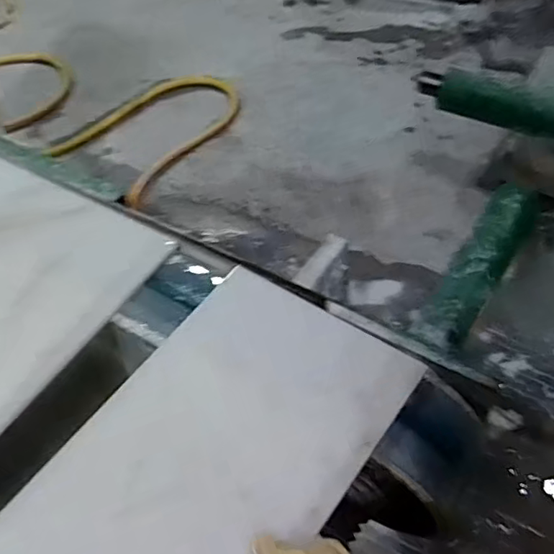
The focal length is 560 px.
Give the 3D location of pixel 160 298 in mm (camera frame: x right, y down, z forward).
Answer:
(-165, 33, 813)

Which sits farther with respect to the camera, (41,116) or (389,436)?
(41,116)

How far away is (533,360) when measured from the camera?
1.480 metres

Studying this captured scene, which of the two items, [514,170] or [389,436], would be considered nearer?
[389,436]

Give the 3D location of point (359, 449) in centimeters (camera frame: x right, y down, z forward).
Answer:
(9.4, 19.6, 61.6)

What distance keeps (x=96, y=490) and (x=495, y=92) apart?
3.492ft

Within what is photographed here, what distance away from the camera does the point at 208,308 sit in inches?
28.39

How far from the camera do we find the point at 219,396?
25.96 inches

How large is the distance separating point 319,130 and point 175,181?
23.98 inches

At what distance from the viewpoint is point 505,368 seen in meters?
1.491

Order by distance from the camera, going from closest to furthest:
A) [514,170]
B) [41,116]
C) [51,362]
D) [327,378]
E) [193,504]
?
[193,504] < [327,378] < [51,362] < [514,170] < [41,116]

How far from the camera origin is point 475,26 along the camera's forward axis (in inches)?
97.75

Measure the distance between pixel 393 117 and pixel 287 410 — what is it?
5.777ft

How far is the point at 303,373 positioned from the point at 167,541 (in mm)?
236

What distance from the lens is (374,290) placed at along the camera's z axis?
1.689m

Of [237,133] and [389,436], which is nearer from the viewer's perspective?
[389,436]

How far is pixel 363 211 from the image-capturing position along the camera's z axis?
1980mm

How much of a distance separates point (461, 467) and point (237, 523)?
0.301 meters

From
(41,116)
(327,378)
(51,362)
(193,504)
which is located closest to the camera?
(193,504)

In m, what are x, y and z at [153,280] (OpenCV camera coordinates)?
(-0.176, 0.008, 0.828)

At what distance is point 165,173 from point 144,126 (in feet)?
0.742

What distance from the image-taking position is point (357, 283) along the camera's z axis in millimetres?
1678

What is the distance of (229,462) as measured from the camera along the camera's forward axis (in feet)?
2.027
